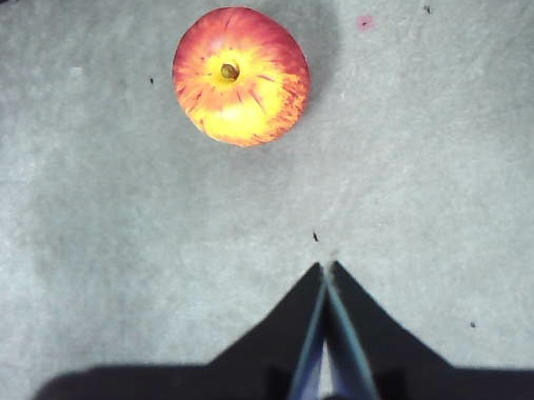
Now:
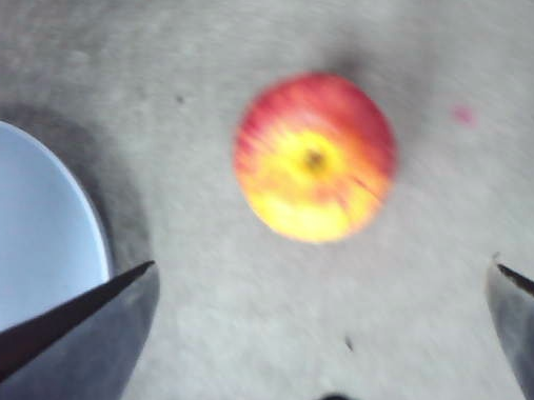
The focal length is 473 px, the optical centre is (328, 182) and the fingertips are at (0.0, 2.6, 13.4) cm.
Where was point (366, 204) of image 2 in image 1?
[276, 96]
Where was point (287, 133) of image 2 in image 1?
[203, 55]
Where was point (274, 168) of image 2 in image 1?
[200, 85]
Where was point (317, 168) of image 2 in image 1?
[233, 76]
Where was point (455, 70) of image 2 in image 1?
out of view
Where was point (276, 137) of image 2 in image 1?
[197, 60]
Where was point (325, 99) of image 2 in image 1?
[229, 21]
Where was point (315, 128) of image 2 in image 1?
[223, 45]
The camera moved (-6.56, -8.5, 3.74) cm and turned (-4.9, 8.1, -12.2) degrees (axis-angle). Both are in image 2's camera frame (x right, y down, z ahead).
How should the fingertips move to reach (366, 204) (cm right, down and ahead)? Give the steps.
Same point in image 1: (276, 96)
Lens distortion: small
Corrected for the turn = (276, 96) rotated by (4.9, -8.1, 12.2) degrees = (230, 34)
Parallax in y = 34 - 204 = -170 px
Pixels from centre = 34 - 182 = -148 px
Depth = (focal length * move down - pixels from centre * move ahead) / parallax = (473 * (-8.5) - (-148) * 3.74) / (-170) = (-4020.5 - (-553.52)) / (-170) = -3466.98 / (-170) = 20.4 cm
Right of the camera = (x - centre x) * depth / focal length = (366 - 328) * 20.4 / 473 = 1.6 cm
Down from the camera = (y - centre y) * depth / focal length = (204 - 182) * 20.4 / 473 = 0.9 cm
Offset = (right, down, depth) - fingertips = (1.6, 0.9, 20.4) - (0.0, 2.6, 13.4) = (1.6, -1.7, 7.0) cm
Is that point where the fingertips would close? no
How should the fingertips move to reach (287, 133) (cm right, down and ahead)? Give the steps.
Same point in image 1: (203, 55)
Lens distortion: small
Corrected for the turn = (203, 55) rotated by (4.9, -8.1, 12.2) degrees = (161, -29)
Parallax in y = -29 - 133 = -162 px
Pixels from centre = -29 - 182 = -211 px
Depth = (focal length * move down - pixels from centre * move ahead) / parallax = (473 * (-8.5) - (-211) * 3.74) / (-162) = (-4020.5 - (-789.14)) / (-162) = -3231.36 / (-162) = 19.9 cm
Right of the camera = (x - centre x) * depth / focal length = (287 - 328) * 19.9 / 473 = -1.7 cm
Down from the camera = (y - centre y) * depth / focal length = (133 - 182) * 19.9 / 473 = -2.1 cm
Offset = (right, down, depth) - fingertips = (-1.7, -2.1, 19.9) - (0.0, 2.6, 13.4) = (-1.7, -4.7, 6.5) cm
Is that point where the fingertips would close? no
